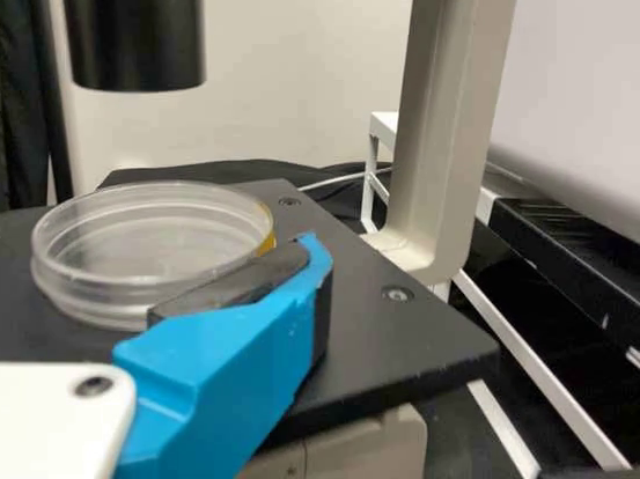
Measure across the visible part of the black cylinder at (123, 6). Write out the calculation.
Physical size ≈ 3.8 cm
Endpoints: (65, 9), (201, 4)
Size in the image = sqrt((201 - 65)^2 + (9 - 4)^2) = 136 px
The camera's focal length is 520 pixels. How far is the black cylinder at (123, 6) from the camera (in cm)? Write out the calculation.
Distance from the camera = focal length * physical size / size in the image = 520 * 3.8 / 136 = 14.5 cm
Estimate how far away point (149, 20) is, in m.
0.15
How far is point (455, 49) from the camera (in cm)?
20.9
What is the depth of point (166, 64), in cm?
15.2
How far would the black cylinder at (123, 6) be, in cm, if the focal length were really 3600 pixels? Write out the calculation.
Distance from the camera = focal length * physical size / size in the image = 3600 * 3.8 / 136 = 100.6 cm
